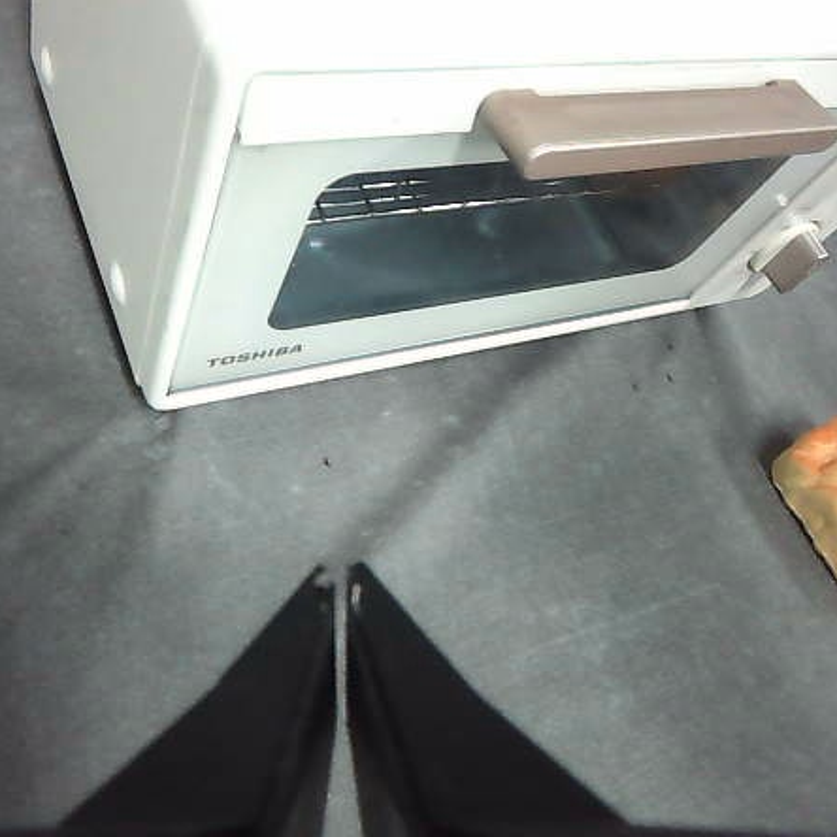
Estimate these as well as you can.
1. What lateral and vertical jog brings the TCP onto the line toward the handle near (611,131)?
3.1 in right, 2.1 in up
2. What's the camera's distance to the handle near (611,131)?
10.0 in
